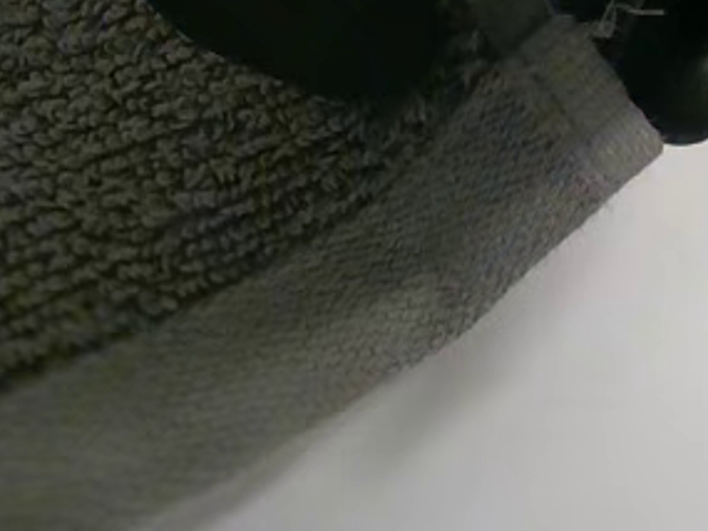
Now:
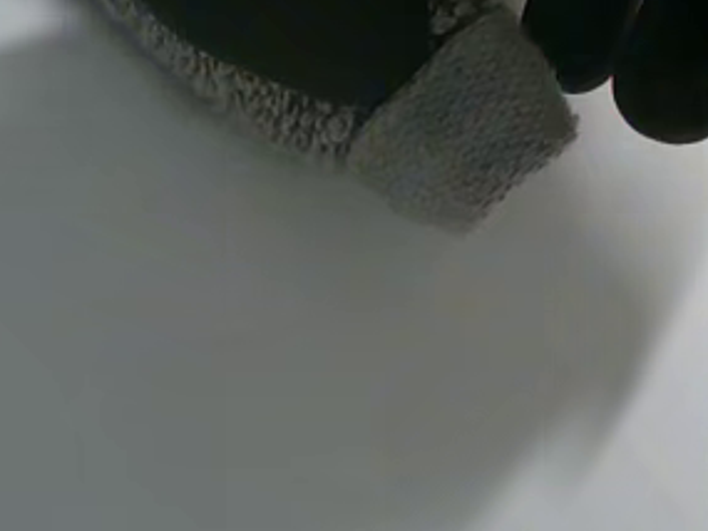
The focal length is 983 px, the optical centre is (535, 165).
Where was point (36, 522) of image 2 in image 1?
out of view
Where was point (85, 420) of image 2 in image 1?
out of view
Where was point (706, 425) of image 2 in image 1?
out of view
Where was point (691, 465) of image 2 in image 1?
out of view
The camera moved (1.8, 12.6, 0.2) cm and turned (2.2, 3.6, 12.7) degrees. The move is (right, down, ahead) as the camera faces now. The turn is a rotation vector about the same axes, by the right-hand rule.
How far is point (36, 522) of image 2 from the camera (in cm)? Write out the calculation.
Same point in image 1: out of view, so can't triangulate
Depth ≈ 11.5 cm
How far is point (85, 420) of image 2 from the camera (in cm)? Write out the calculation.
Same point in image 1: out of view, so can't triangulate
Depth ≈ 12.3 cm
